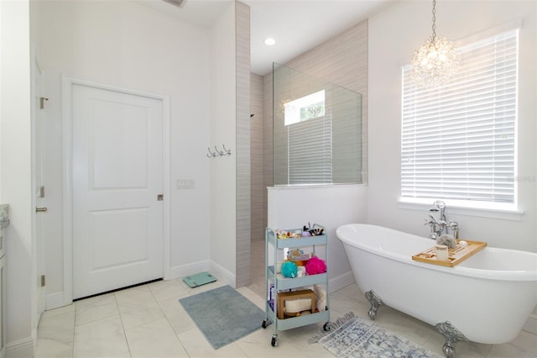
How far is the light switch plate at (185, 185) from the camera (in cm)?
283.8
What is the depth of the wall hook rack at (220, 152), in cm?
278.8
